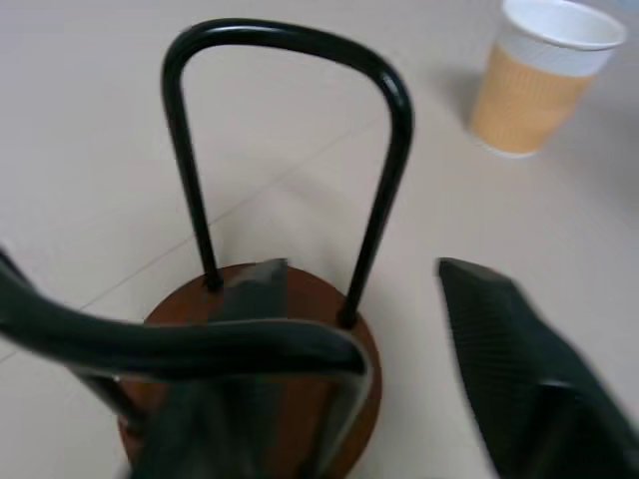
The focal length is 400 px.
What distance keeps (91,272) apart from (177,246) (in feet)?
0.140

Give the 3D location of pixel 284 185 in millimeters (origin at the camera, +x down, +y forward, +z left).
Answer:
(-35, 244, 22)

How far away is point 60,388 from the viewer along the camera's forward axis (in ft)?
0.523

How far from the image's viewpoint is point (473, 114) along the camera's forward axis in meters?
0.290

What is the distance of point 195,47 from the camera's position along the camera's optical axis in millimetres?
88

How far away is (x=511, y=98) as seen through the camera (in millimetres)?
254

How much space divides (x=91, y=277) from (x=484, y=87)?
0.270 metres

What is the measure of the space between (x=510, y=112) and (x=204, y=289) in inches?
8.87

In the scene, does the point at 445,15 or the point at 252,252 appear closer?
the point at 252,252

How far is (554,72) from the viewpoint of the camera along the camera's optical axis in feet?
0.758

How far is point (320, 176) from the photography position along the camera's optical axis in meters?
0.253

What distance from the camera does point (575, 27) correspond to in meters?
0.250

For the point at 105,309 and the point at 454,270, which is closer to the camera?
the point at 454,270

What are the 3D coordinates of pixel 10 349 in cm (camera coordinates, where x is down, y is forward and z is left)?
(4.7, 16.7, 13.3)

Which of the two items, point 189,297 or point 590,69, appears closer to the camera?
point 189,297

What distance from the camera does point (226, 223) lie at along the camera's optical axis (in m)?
0.220

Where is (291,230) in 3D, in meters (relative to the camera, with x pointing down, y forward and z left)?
(-0.006, 0.221, 0.016)

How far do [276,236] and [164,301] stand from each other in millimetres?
69

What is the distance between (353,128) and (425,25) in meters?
0.218

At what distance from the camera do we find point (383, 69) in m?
0.084

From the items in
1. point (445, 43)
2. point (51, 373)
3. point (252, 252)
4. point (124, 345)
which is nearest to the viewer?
point (124, 345)

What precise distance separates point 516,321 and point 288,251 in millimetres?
152

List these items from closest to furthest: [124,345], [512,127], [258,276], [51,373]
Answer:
[124,345] → [258,276] → [51,373] → [512,127]
